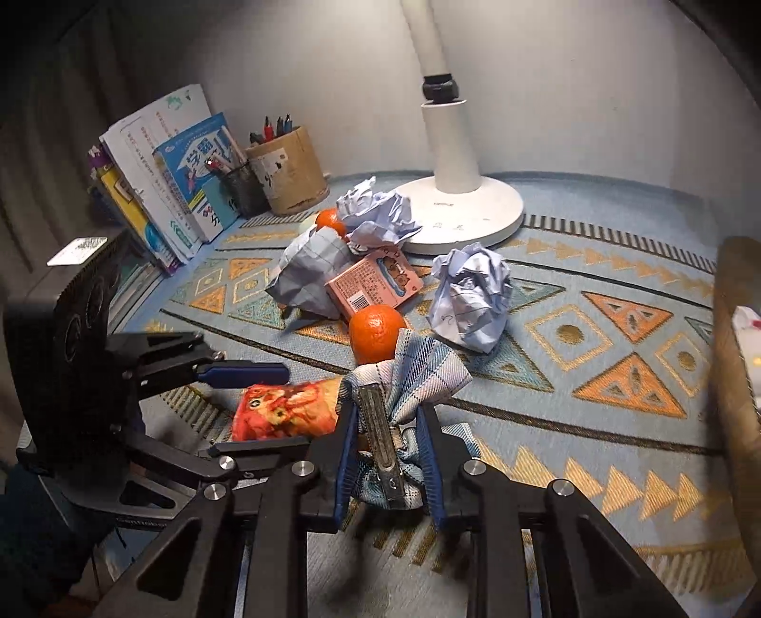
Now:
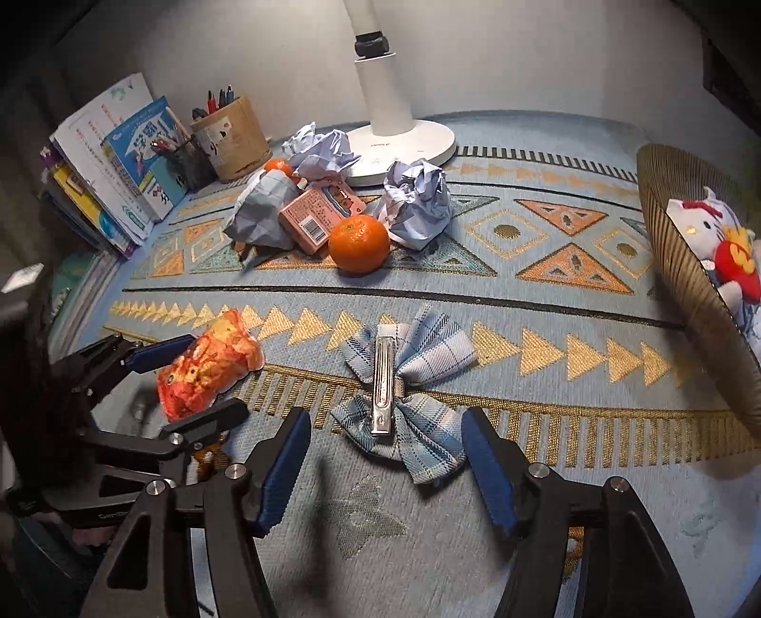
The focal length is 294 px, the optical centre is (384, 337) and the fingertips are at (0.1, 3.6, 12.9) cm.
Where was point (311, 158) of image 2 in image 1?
[367, 225]
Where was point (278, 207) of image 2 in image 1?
[326, 274]
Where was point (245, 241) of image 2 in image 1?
[288, 303]
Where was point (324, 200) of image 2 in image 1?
[377, 274]
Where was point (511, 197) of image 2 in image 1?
[578, 288]
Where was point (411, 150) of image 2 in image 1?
[476, 217]
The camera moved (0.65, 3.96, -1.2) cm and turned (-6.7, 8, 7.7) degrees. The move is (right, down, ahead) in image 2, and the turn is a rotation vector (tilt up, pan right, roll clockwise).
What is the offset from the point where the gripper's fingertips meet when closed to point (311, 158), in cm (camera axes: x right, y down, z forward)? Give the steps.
Same point in image 1: (367, 225)
Lens distortion: too large to triangulate
Depth by eye ≈ 17.5 cm
Right of the camera ≈ -5.1 cm
Down from the camera ≈ -12.6 cm
From the fingertips = (right, down, depth) - fingertips = (-5.1, -12.6, 17.5) - (0.1, 3.6, 12.9) = (-5.2, -16.2, 4.6) cm
Would closing now pinch that exact spot? no
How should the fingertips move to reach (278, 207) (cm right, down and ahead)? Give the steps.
Same point in image 1: (326, 274)
Lens distortion: too large to triangulate
Depth by eye ≈ 19.8 cm
Right of the camera ≈ -8.1 cm
Down from the camera ≈ -9.9 cm
From the fingertips = (right, down, depth) - fingertips = (-8.1, -9.9, 19.8) - (0.1, 3.6, 12.9) = (-8.2, -13.5, 6.9) cm
Would closing now pinch that exact spot? no
